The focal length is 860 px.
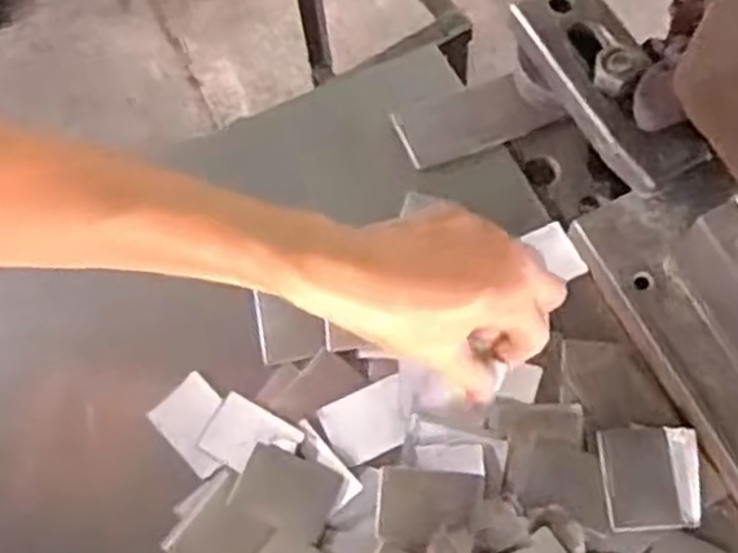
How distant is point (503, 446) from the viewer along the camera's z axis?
1.424 feet

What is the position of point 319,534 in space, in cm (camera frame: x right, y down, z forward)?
(-2.4, 12.6, 42.1)

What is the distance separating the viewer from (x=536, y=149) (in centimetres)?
51.2

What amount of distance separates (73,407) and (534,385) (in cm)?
24.5

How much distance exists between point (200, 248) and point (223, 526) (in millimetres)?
157

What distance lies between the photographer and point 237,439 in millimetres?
439

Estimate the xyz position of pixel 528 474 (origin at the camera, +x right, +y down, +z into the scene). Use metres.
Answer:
(0.080, 0.099, 0.430)

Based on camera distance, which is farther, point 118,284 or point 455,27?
point 455,27

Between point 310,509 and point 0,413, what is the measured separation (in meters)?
0.175

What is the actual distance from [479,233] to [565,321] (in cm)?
11.4

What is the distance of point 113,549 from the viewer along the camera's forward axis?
1.449 feet

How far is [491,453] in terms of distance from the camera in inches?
17.01

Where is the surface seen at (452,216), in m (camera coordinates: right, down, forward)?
(0.037, -0.026, 0.385)

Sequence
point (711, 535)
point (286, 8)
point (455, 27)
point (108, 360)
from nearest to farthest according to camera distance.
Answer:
point (711, 535)
point (108, 360)
point (455, 27)
point (286, 8)

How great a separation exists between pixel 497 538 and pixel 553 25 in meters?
0.279

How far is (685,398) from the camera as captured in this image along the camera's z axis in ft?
1.438

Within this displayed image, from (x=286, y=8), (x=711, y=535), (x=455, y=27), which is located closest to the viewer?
(x=711, y=535)

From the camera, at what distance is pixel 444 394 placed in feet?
1.456

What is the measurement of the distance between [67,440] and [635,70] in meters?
0.360

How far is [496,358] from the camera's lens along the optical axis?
405 millimetres

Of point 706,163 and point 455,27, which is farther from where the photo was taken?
point 455,27

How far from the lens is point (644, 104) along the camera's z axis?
0.446 m
